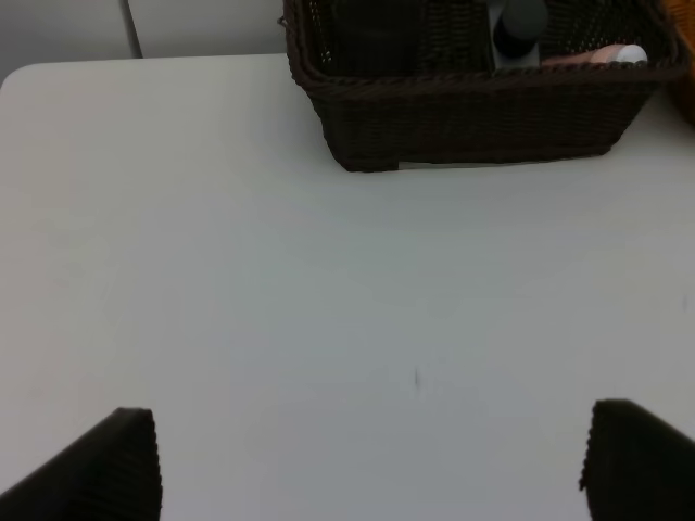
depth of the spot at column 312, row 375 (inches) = 17.0
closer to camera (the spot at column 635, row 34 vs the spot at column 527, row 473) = spot at column 527, row 473
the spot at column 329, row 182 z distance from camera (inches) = 21.6
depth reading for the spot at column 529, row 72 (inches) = 18.7
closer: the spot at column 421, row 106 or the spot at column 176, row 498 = spot at column 176, row 498
